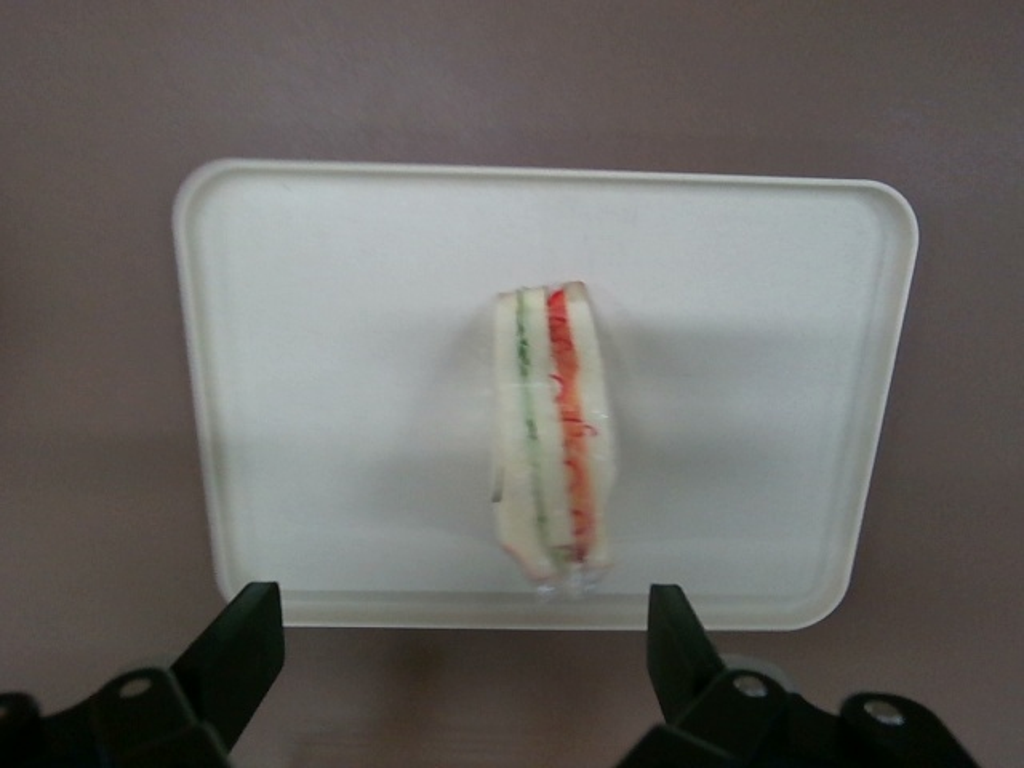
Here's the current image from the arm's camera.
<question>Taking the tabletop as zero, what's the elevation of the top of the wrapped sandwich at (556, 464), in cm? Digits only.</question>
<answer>9.2</answer>
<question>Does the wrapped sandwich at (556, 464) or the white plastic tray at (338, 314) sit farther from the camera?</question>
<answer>white plastic tray</answer>
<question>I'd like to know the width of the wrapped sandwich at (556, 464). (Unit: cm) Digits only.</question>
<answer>5.5</answer>
